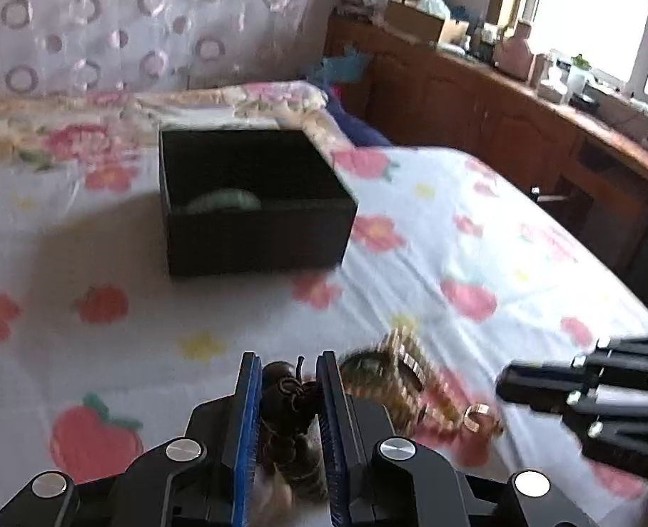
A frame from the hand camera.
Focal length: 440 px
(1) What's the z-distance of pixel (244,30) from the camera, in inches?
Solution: Roughly 76.6 in from the viewpoint.
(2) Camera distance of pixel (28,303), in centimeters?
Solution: Approximately 23.7 cm.
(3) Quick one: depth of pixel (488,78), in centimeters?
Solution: It's roughly 144.9 cm from the lens.
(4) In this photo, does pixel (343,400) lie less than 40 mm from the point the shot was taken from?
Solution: No.
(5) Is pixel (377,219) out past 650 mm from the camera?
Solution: No.
